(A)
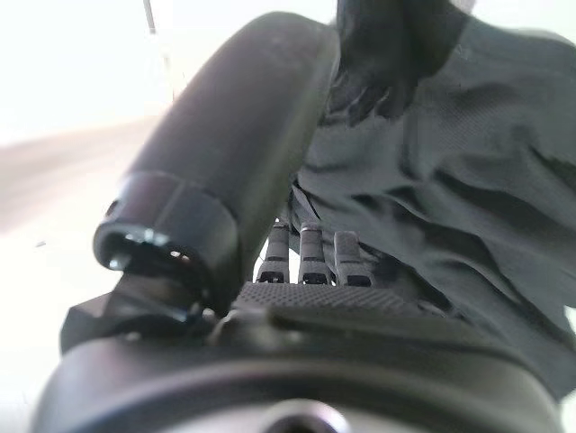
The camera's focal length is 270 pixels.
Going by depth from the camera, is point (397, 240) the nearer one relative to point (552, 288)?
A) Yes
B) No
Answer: B
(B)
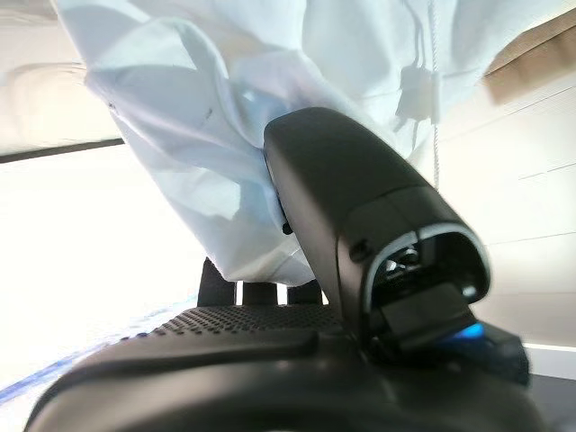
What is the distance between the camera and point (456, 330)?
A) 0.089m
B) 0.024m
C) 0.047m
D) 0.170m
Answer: C
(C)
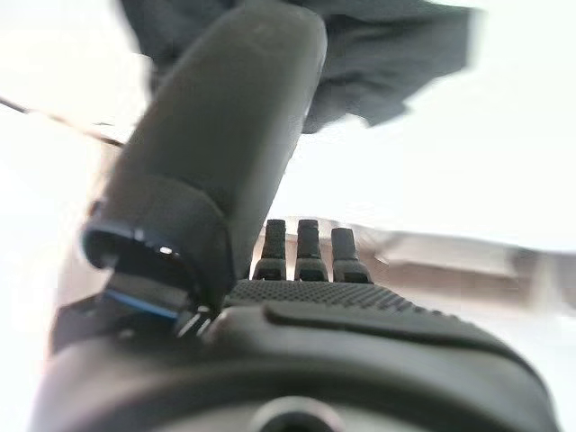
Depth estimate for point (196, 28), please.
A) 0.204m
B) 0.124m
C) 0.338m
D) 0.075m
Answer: C
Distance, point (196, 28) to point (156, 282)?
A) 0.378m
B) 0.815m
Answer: A
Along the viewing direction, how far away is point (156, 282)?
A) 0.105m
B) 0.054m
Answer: B
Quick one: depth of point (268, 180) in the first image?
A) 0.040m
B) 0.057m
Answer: B
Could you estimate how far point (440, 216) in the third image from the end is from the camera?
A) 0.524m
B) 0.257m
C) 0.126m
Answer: B
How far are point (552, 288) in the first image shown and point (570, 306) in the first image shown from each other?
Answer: 0.020m
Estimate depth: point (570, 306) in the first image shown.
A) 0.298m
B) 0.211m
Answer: B
